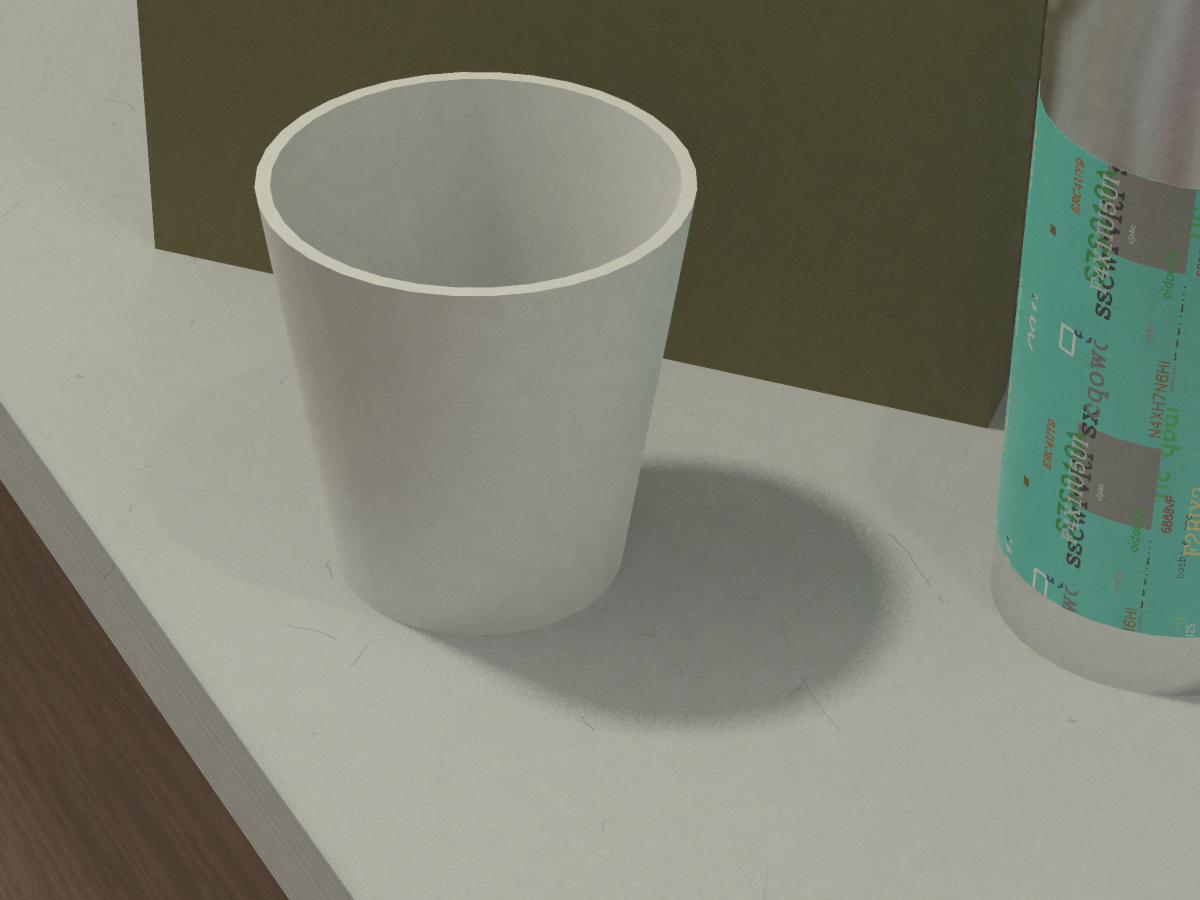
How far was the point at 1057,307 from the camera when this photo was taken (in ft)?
2.102

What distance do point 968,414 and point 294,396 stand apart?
0.501ft

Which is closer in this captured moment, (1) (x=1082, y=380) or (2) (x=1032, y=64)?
(1) (x=1082, y=380)

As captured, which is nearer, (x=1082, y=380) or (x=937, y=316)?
(x=1082, y=380)

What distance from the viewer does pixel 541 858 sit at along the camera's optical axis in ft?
2.070

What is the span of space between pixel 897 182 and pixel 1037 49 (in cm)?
4.2

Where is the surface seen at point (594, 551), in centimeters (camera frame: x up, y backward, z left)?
(-2.1, -68.5, 0.1)

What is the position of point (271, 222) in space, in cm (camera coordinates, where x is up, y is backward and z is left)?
(4.4, -64.4, 6.3)

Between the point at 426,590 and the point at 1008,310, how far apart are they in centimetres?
15.4

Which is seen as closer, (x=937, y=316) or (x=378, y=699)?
(x=378, y=699)

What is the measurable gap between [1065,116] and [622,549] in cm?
14.2

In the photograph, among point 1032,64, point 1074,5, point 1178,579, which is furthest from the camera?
point 1032,64

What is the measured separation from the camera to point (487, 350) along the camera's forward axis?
633 mm

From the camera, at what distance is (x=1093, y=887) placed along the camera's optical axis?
0.626 meters

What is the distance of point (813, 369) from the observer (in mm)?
759

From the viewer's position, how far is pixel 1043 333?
648 millimetres

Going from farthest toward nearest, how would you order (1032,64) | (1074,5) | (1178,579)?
1. (1032,64)
2. (1178,579)
3. (1074,5)

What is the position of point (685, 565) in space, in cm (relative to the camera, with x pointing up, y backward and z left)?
(-2.4, -70.7, -1.8)

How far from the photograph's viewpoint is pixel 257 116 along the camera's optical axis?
77.6 centimetres

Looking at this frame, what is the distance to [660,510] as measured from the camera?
0.723m

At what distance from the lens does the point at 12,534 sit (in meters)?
1.987

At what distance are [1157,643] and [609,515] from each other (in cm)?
11.3
